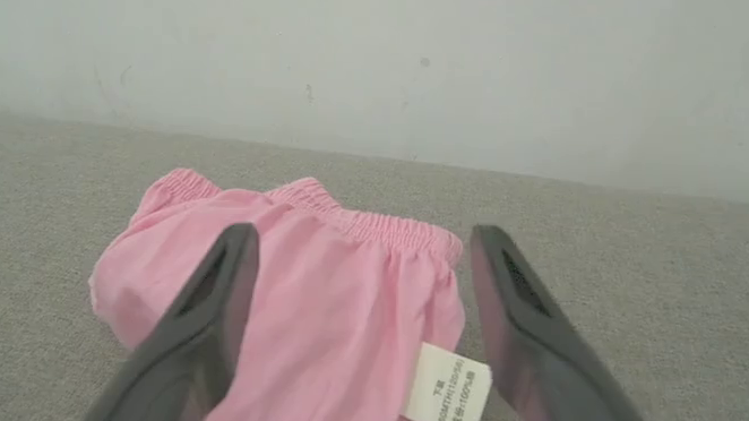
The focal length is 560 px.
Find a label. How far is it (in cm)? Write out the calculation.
Location: (453, 378)
Edges: (413, 381), (484, 406)
Size in the image = sqrt((484 - 413)^2 + (406 - 381)^2) = 75 px
Physical size ≈ 2.4 cm
Depth = focal length * physical size / size in the image = 560 * 2.4 / 75 = 17.9 cm
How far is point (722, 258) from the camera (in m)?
0.349
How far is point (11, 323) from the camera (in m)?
0.273
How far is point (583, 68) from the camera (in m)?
0.528
